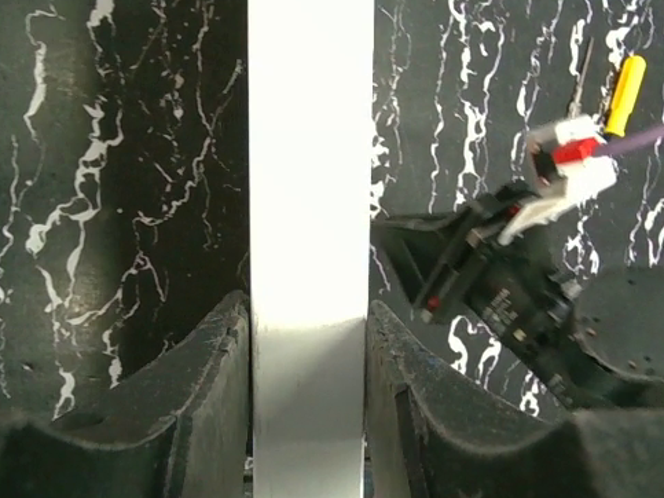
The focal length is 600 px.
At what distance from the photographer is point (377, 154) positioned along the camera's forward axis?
0.498m

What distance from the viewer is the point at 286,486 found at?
0.139 metres

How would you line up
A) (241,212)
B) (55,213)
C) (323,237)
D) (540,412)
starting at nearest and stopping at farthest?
1. (323,237)
2. (55,213)
3. (241,212)
4. (540,412)

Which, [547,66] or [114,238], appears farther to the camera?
[547,66]

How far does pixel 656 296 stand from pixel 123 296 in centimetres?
34.0

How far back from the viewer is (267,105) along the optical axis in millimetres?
121

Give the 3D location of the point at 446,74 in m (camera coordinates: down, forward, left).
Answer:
(-0.151, 0.513, -0.099)

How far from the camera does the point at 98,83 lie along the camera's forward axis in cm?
39.8

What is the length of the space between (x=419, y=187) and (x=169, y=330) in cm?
24.2

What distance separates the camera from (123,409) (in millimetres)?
77

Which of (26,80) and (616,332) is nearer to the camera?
(616,332)

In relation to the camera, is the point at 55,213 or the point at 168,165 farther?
the point at 168,165

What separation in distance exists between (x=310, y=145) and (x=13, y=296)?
13.90 inches

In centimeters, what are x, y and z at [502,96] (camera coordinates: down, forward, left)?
(-13.9, 54.3, -15.6)

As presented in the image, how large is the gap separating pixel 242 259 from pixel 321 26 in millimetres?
357

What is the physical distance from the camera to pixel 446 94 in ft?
1.696

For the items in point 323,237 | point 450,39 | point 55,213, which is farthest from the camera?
point 450,39

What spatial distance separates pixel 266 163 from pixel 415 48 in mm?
411

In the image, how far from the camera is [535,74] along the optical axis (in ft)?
1.818

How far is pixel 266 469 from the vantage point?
137 millimetres

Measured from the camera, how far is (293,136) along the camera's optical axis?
122 millimetres

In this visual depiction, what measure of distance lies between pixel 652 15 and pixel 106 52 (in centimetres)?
53.5

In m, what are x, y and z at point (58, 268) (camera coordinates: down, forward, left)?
(0.014, 0.408, 0.190)
